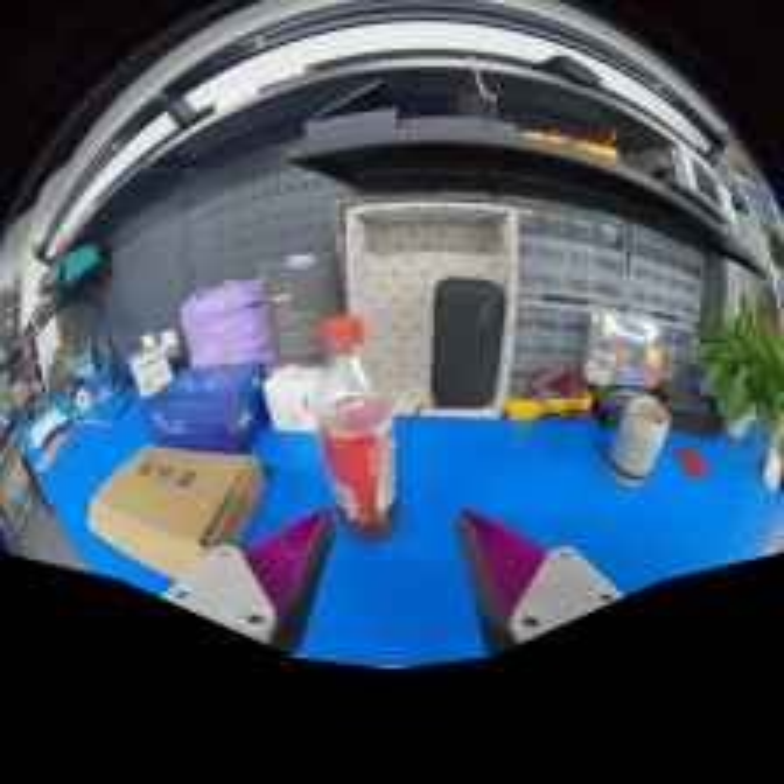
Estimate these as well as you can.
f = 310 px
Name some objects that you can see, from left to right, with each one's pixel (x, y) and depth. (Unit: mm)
- white box: [152, 369], 669 mm
- brown cardboard box: [162, 509], 249 mm
- blue box: [201, 407], 384 mm
- purple plastic bag: [225, 323], 517 mm
- white box: [288, 390], 476 mm
- dark gray box: [299, 292], 488 mm
- plastic bottle: [351, 400], 232 mm
- beige fabric storage bin: [397, 253], 479 mm
- black case: [467, 313], 435 mm
- black case: [607, 400], 444 mm
- ceramic cup: [642, 432], 292 mm

